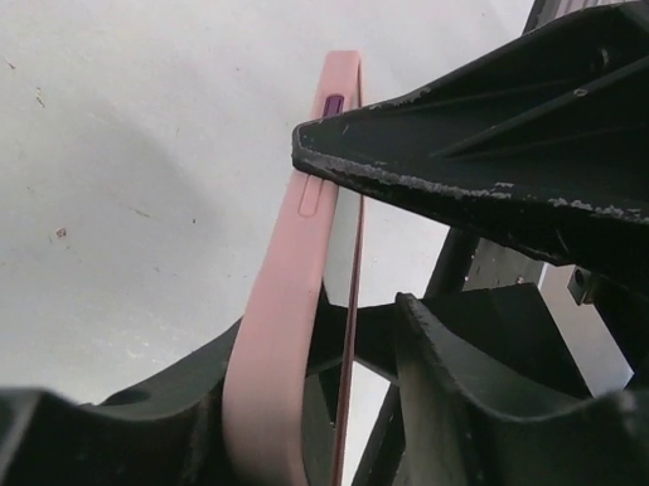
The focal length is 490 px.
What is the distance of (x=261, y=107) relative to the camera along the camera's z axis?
0.929ft

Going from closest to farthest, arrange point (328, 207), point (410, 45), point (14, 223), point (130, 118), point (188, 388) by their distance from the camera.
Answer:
point (188, 388)
point (328, 207)
point (14, 223)
point (130, 118)
point (410, 45)

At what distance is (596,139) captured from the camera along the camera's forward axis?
0.319 ft

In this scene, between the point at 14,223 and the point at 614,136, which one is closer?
the point at 614,136

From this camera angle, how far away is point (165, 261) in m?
0.249

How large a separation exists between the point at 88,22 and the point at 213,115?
0.069 metres

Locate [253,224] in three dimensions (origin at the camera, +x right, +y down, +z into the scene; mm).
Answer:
(-40, -10, 282)

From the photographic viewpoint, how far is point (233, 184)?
0.273 meters

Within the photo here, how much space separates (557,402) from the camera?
0.233ft

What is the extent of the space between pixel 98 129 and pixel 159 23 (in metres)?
0.062

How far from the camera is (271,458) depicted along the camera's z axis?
0.245 ft

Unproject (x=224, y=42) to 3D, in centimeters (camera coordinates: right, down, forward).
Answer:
(-5.3, -10.8, 26.6)

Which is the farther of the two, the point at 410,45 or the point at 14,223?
the point at 410,45

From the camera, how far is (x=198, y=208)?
0.260 m

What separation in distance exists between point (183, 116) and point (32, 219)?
0.086m

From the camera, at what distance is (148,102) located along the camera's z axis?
0.241 metres

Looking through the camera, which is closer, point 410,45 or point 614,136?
point 614,136

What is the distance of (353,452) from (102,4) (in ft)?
0.998

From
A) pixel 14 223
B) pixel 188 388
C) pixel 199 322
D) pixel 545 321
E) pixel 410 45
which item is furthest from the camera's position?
pixel 410 45

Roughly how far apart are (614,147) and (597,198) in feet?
0.074

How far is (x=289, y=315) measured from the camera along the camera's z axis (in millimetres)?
84

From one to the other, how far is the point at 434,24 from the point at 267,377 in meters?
0.374

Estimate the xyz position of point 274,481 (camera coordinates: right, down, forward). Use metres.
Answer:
(-0.008, 0.037, 0.077)
